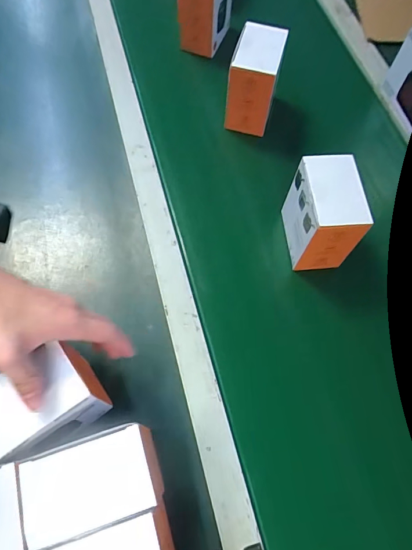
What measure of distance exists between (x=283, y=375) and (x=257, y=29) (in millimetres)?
503

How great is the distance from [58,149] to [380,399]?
0.63 m

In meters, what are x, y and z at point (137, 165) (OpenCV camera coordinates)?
(-0.100, -0.161, 0.559)

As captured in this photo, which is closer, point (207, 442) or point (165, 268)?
point (207, 442)

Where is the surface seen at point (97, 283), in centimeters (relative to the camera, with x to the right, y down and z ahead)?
(-13.9, 1.1, 48.9)

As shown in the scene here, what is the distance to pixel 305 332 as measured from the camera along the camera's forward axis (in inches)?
22.43

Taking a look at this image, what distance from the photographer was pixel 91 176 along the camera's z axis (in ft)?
1.83

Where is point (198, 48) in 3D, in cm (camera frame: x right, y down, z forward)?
(-1.3, -39.6, 66.6)

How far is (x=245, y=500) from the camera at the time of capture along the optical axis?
0.39m

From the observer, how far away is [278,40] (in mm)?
513

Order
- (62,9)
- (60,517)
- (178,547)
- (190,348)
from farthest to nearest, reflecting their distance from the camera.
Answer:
1. (62,9)
2. (190,348)
3. (178,547)
4. (60,517)

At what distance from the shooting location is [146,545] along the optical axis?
285 millimetres

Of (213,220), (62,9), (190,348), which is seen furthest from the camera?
(62,9)

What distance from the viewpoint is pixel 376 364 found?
22.57 inches

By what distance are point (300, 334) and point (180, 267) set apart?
0.695 feet

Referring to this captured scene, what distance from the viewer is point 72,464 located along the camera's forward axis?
307 millimetres

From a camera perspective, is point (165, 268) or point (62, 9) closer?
point (165, 268)

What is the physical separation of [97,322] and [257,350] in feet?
1.01

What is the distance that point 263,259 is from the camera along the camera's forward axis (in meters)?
0.54

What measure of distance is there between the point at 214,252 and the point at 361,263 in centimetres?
25.4

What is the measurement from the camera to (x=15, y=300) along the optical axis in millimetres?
300

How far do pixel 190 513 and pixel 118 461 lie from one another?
0.14 m

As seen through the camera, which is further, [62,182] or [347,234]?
[62,182]
